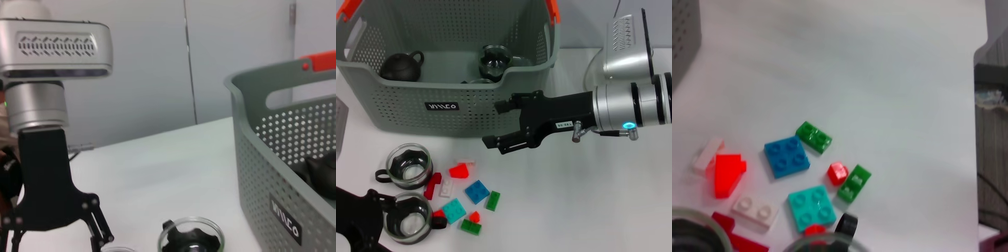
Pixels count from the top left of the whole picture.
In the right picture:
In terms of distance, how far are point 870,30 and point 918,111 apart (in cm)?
13.0

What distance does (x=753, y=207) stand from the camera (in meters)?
0.241

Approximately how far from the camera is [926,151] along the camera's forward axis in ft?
1.054

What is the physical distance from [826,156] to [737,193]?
0.271 feet

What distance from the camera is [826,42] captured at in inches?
14.85

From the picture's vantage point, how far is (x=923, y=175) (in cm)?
30.5

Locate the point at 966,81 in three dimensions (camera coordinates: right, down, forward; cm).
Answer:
(16.0, -5.7, 39.7)

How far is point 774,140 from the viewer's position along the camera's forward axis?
28.8cm

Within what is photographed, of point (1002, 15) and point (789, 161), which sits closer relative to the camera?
point (789, 161)

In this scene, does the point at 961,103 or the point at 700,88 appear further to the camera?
the point at 961,103

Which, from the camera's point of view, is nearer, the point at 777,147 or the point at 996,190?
the point at 777,147

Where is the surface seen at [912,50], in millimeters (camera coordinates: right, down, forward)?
(96, -98, 407)

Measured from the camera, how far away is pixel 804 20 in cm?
39.2

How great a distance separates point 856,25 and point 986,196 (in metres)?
1.089

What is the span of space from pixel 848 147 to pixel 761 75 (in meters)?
0.115

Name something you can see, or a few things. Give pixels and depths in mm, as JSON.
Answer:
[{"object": "blue block", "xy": [786, 156], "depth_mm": 271}]

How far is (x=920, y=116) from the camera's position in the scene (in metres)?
0.346

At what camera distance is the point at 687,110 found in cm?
28.4
